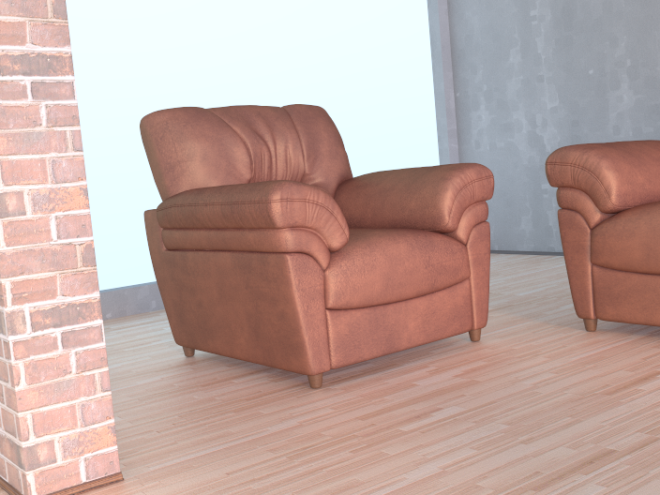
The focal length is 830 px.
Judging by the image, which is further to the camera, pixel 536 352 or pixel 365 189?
pixel 365 189

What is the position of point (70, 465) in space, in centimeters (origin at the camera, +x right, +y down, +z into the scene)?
(-55, 47, 179)

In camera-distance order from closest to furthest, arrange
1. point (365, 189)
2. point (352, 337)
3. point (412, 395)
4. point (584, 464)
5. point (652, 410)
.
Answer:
point (584, 464), point (652, 410), point (412, 395), point (352, 337), point (365, 189)

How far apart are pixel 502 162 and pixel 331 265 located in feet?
10.2

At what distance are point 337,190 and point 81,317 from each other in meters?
1.63

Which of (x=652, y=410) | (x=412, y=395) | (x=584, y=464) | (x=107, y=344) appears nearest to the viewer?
(x=584, y=464)

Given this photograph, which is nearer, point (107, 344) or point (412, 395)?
point (412, 395)

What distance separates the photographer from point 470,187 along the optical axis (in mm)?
2814

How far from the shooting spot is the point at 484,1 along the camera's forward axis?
528 cm

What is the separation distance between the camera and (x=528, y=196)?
5198 mm

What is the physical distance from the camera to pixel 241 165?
3.01 metres

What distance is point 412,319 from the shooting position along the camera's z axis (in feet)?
8.76

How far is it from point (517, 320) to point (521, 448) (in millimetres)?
1443

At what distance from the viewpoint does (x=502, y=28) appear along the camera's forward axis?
5194 millimetres

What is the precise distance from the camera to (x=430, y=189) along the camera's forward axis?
111 inches

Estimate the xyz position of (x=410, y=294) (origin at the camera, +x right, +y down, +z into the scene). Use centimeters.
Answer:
(26, 15, 265)

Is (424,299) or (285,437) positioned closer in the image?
(285,437)

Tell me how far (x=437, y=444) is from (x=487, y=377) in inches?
22.9

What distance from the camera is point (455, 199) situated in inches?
109

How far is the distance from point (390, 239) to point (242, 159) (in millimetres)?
701

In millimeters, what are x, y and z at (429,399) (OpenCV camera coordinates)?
(271, 414, 2253)

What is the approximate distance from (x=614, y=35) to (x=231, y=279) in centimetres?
299

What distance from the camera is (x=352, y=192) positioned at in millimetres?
3168
